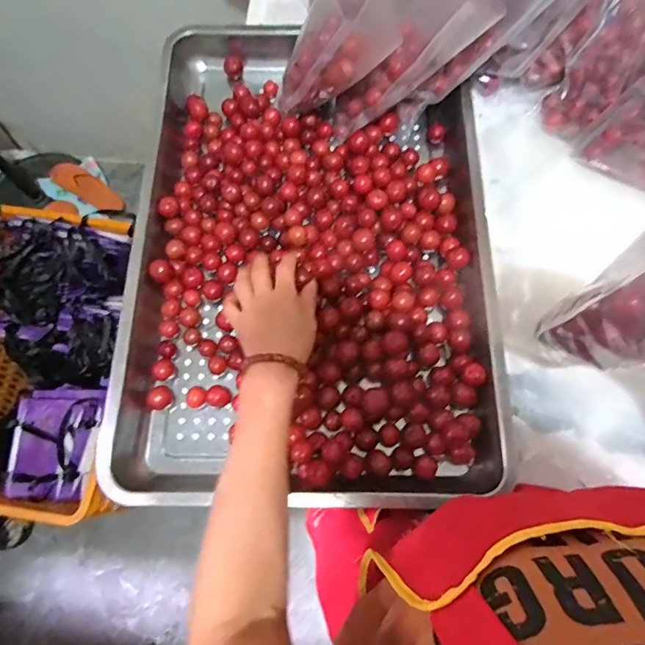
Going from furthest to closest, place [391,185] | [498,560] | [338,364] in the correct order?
[391,185]
[338,364]
[498,560]

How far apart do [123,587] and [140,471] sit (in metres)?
0.91

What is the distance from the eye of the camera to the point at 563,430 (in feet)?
1.52

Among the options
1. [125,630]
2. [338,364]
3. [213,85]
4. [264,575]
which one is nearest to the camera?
[264,575]

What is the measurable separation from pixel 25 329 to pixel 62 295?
0.12m

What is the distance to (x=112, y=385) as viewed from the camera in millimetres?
457

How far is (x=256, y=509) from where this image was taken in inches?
12.96

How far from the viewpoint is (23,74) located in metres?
1.22

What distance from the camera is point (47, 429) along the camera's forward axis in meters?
0.97

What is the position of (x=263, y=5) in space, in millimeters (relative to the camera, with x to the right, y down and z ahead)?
(-89, -475, 674)

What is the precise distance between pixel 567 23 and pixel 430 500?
561 mm

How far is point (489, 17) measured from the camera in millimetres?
450

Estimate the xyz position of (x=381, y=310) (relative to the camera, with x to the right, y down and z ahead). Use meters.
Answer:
(0.064, -0.013, 0.484)

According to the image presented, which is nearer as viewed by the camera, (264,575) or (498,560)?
(498,560)

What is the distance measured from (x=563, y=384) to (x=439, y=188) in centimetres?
27.6

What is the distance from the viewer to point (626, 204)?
1.790 feet

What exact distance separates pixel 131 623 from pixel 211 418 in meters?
0.95

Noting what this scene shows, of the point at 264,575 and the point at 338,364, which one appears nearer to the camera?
the point at 264,575

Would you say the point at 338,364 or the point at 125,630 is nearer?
the point at 338,364

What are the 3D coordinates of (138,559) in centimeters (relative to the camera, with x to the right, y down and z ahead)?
(-48.8, 62.8, 119.4)

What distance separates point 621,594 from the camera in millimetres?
183

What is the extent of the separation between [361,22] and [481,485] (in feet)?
1.58

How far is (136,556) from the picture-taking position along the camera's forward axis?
3.915 ft
